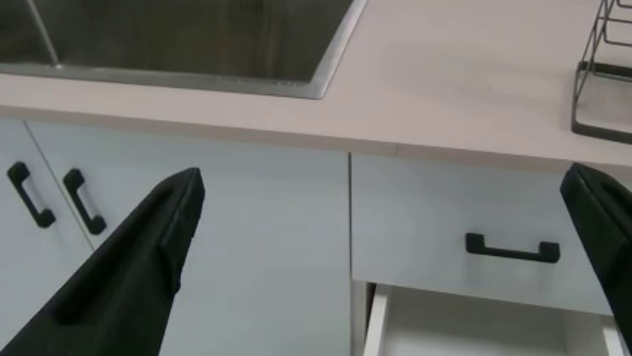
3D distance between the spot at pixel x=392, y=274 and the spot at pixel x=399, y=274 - 0.9 cm
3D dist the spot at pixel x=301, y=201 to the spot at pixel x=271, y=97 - 12.2 cm
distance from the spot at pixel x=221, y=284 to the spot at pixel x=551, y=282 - 44.8 cm
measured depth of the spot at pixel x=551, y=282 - 54.6 cm
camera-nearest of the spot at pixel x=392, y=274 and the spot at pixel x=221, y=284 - the spot at pixel x=392, y=274
